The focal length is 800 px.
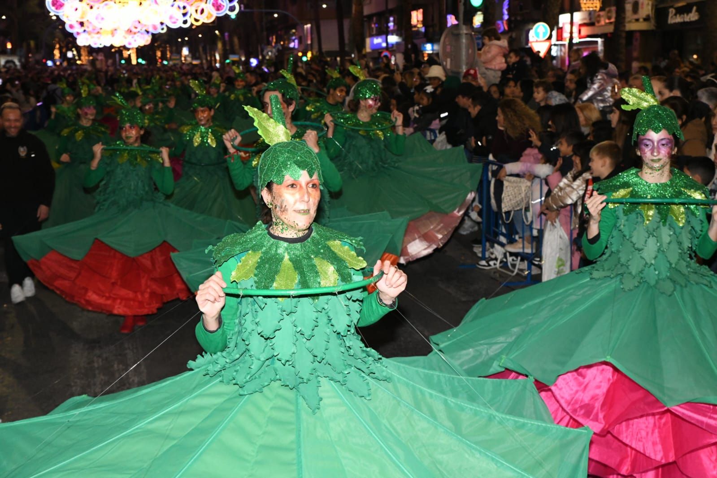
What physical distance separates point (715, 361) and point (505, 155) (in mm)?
5550

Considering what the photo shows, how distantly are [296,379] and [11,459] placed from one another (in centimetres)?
125

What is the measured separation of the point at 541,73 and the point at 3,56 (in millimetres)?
53083

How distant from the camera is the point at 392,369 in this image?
12.0 ft

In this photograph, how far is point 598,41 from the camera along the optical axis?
32.1 metres

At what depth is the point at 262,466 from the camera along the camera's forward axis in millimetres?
3057

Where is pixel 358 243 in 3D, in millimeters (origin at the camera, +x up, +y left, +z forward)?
(-20, 2, 3775)

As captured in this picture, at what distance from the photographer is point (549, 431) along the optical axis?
3.53 m

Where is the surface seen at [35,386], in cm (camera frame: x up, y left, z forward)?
(-126, 277, 688)

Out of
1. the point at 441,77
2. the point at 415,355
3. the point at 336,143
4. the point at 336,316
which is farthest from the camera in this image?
the point at 441,77

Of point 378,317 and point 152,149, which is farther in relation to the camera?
point 152,149

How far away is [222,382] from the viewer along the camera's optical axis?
11.5 feet

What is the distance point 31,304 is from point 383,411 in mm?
6929

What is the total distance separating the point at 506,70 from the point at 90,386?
10.0 m

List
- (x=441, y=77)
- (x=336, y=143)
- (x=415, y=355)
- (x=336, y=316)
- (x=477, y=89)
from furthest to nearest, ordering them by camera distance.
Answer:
(x=441, y=77) > (x=477, y=89) > (x=336, y=143) > (x=415, y=355) > (x=336, y=316)

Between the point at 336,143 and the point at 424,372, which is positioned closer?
the point at 424,372

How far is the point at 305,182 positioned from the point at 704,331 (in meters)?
2.46

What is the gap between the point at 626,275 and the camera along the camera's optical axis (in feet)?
15.9

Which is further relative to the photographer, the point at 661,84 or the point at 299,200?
the point at 661,84

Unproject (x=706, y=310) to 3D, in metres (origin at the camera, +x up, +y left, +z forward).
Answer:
(-0.41, -1.99, 4.59)

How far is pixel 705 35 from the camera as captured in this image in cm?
2062

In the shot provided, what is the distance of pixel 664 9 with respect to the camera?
96.7 feet

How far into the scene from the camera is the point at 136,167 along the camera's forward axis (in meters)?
7.95
